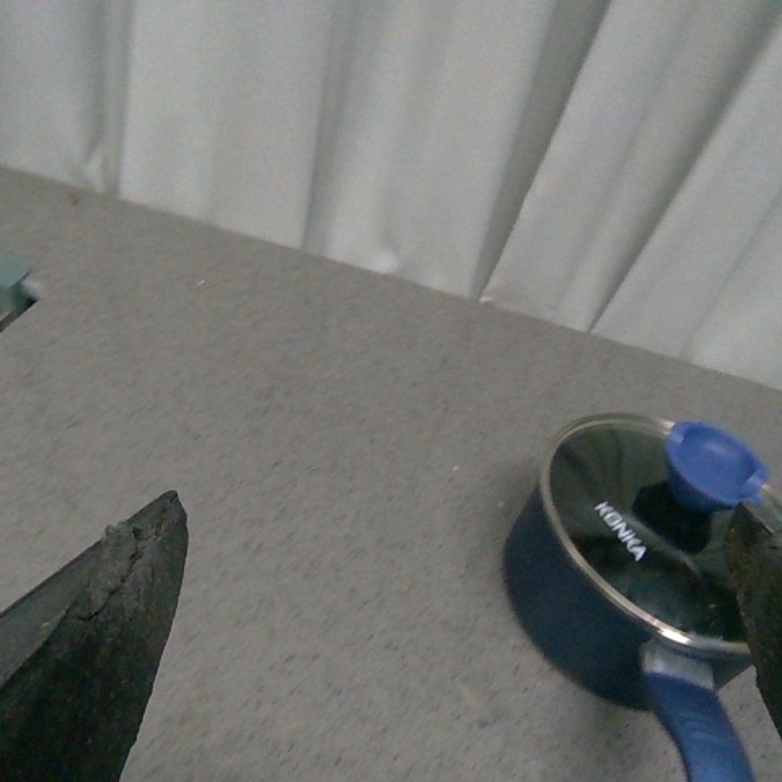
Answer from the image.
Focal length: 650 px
TCP correction for the lid at x=652, y=553: Right 12.9cm, then down 17.7cm
the lid at x=652, y=553 distance to camera: 34.7cm
